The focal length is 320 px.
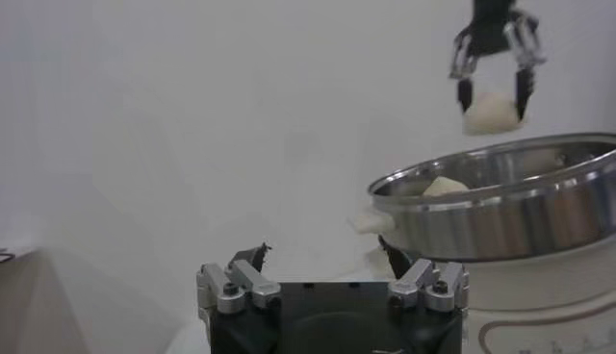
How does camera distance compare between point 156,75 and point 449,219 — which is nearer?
point 449,219

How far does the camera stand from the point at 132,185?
63.3 centimetres

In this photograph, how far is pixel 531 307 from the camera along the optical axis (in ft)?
0.93

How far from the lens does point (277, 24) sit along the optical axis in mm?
640

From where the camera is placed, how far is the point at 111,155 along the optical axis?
621 millimetres

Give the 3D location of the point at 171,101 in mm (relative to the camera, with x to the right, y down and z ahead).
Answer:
(-274, -153, 627)

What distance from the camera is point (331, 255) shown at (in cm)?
71.2

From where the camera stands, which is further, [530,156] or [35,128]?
[35,128]

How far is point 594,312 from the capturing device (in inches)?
10.98

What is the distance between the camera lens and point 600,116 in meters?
0.74

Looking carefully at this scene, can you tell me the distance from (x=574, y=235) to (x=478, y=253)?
0.255 ft

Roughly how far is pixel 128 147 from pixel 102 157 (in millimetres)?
53

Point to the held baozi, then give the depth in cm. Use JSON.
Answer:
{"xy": [492, 111], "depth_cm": 38.7}

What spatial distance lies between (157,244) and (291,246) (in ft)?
0.92

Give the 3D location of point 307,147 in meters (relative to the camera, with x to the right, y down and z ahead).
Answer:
(-0.005, -0.065, 0.677)

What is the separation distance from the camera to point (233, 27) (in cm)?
62.9

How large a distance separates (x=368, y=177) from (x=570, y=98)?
0.51 m

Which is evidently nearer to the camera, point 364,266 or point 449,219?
point 449,219
